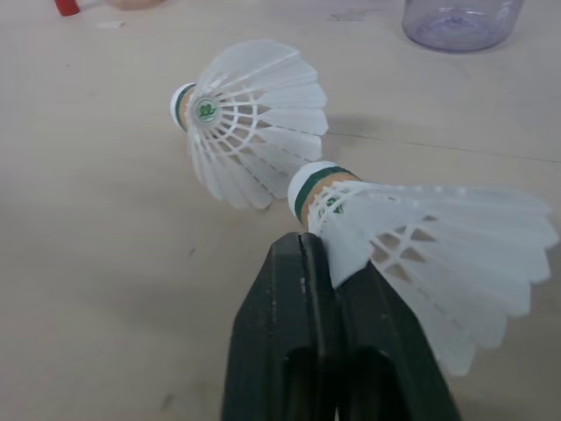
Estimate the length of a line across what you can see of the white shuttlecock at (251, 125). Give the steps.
Real size ≈ 6.7 cm
Endpoints: (189, 151), (324, 96)
Apparent size = √((324 − 189)² + (151 − 96)²) = 146 px
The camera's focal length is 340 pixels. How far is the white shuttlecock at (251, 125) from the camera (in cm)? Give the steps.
Distance from the camera = focal length × real size / apparent size = 340 × 6.7 / 146 = 15.6 cm
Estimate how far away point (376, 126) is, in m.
0.18
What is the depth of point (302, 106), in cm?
15.9
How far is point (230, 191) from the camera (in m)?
0.15
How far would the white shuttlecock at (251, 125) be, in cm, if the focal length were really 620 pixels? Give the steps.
Distance from the camera = focal length × real size / apparent size = 620 × 6.7 / 146 = 28.5 cm
